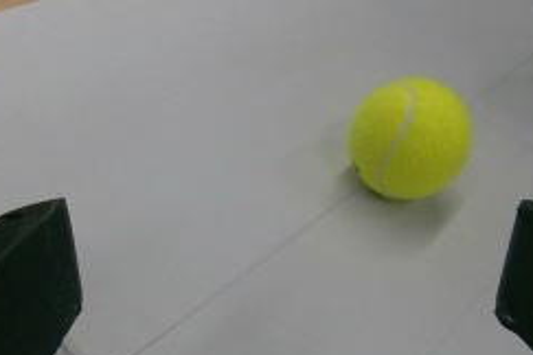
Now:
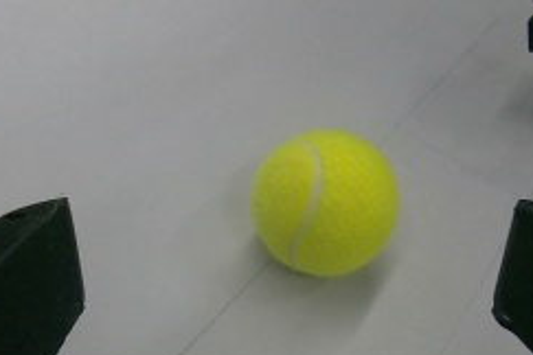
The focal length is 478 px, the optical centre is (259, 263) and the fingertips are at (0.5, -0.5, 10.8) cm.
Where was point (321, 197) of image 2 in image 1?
[412, 120]
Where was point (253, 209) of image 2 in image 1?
[352, 137]
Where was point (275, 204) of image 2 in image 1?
[373, 127]
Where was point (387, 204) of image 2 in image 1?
[464, 135]
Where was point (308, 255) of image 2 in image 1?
[396, 170]
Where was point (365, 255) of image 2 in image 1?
[442, 177]
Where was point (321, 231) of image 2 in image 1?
[410, 148]
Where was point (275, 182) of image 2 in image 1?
[374, 111]
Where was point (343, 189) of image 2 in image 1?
[431, 116]
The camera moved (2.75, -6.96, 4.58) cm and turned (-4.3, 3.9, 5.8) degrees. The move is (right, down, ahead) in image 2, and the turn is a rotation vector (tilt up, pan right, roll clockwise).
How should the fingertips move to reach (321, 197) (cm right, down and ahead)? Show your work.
In image 1: (412, 120)
Lens distortion: small
With the camera's turn undone = (412, 120) rotated by (4.3, -3.9, -5.8) degrees = (363, 70)
Parallax in y = 70 - 197 = -127 px
Pixels from centre = 70 - 263 = -193 px
Depth = (focal length × move down - pixels from centre × move ahead) / parallax = (478 × (-6.96) - (-193) × 4.58) / (-127) = (-3326.88 - (-883.94)) / (-127) = -2442.94 / (-127) = 19.2 cm
Right of the camera = (x - centre x) × depth / focal length = (321 - 259) × 19.2 / 478 = 2.5 cm
Down from the camera = (y - centre y) × depth / focal length = (197 - 263) × 19.2 / 478 = -2.7 cm
From the fingertips = (right, down, depth) - fingertips = (2.5, -2.7, 19.2) - (0.5, -0.5, 10.8) = (2.0, -2.2, 8.4) cm
Would closing now pinch that exact spot? no
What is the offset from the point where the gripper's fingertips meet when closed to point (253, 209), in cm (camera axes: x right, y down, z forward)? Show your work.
In image 1: (352, 137)
Lens distortion: small
With the camera's turn undone = (352, 137) rotated by (4.3, -3.9, -5.8) degrees = (305, 92)
Parallax in y = 92 - 209 = -117 px
Pixels from centre = 92 - 263 = -171 px
Depth = (focal length × move down - pixels from centre × move ahead) / parallax = (478 × (-6.96) - (-171) × 4.58) / (-117) = (-3326.88 - (-783.18)) / (-117) = -2543.7 / (-117) = 21.7 cm
Right of the camera = (x - centre x) × depth / focal length = (253 - 259) × 21.7 / 478 = -0.3 cm
Down from the camera = (y - centre y) × depth / focal length = (209 - 263) × 21.7 / 478 = -2.5 cm
From the fingertips = (right, down, depth) - fingertips = (-0.3, -2.5, 21.7) - (0.5, -0.5, 10.8) = (-0.8, -2.0, 10.9) cm
Would closing now pinch that exact spot? no
